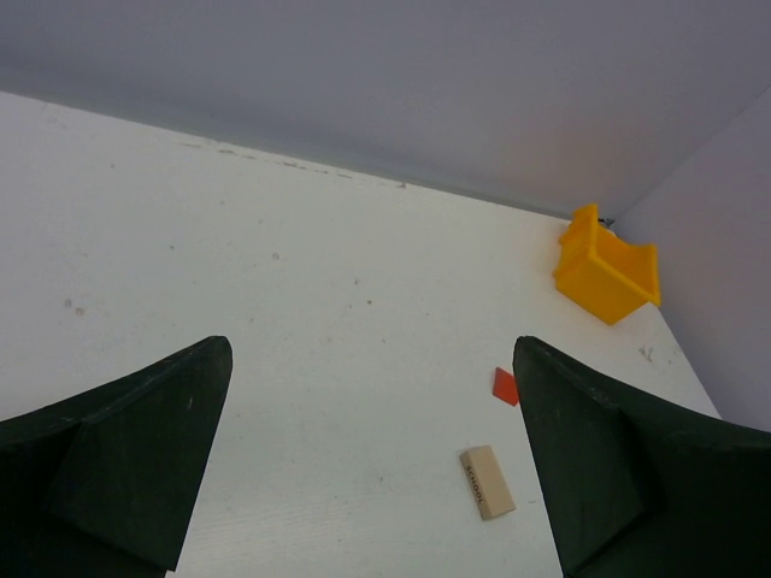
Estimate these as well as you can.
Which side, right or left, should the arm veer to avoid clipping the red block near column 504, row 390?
Left
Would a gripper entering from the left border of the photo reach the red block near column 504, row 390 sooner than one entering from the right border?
No
